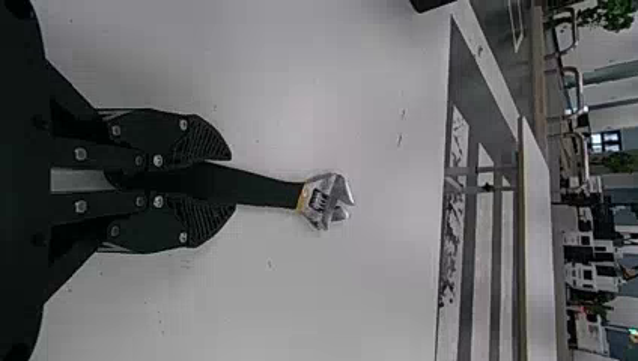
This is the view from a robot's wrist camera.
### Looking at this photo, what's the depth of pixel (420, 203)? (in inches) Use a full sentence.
Pixel (420, 203) sits 15.3 in from the camera.

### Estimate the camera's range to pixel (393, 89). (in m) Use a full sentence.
In this image, the depth of pixel (393, 89) is roughly 0.353 m.

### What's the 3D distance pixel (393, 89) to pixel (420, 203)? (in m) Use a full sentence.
A straight line from pixel (393, 89) to pixel (420, 203) would be 0.137 m long.

